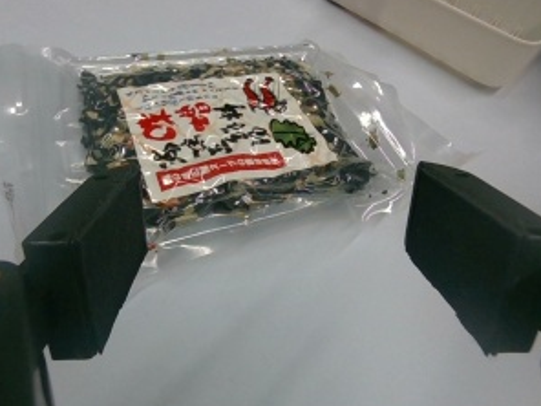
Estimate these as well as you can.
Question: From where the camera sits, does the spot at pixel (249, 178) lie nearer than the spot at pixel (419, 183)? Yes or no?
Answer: No.

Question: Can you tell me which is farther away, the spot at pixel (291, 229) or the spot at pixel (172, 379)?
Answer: spot at pixel (291, 229)

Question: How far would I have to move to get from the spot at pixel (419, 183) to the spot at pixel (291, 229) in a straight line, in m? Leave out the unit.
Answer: 0.141

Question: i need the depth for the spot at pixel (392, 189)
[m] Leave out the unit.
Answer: 0.255

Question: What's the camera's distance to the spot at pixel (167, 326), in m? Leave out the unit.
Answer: 0.187

